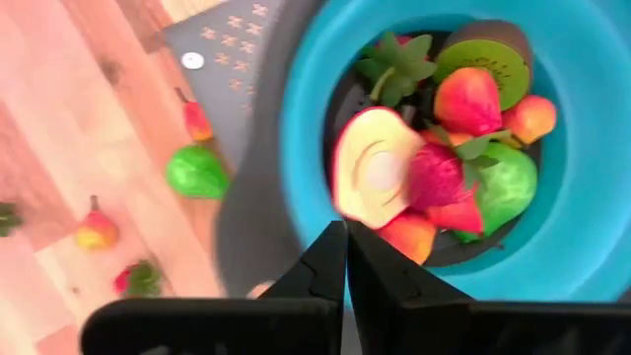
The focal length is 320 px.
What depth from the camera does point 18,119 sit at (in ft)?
0.960

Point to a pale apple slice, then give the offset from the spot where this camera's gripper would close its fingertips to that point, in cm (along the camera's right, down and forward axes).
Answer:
[374,168], offset (1.8, -2.4, 5.2)

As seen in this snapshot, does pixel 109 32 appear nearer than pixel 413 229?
No

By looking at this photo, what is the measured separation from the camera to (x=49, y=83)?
29.5cm

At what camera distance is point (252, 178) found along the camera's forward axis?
108mm

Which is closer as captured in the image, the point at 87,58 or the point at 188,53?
the point at 188,53

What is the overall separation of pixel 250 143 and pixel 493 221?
0.149 m

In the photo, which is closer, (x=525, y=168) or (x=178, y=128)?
(x=525, y=168)

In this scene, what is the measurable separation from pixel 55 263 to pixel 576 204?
0.413 m

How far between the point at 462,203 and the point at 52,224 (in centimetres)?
35.1

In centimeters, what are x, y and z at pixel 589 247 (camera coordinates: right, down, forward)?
(13.8, 3.5, 16.1)

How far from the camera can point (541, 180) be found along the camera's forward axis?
0.617 ft

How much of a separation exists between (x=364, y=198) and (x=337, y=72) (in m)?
0.064

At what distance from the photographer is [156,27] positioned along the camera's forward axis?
30.6 cm

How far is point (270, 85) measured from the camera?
109 mm

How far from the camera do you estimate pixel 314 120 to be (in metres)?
0.146

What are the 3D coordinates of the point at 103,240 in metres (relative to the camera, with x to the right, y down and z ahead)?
(-0.190, 0.055, 0.283)

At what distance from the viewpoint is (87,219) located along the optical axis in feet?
0.939
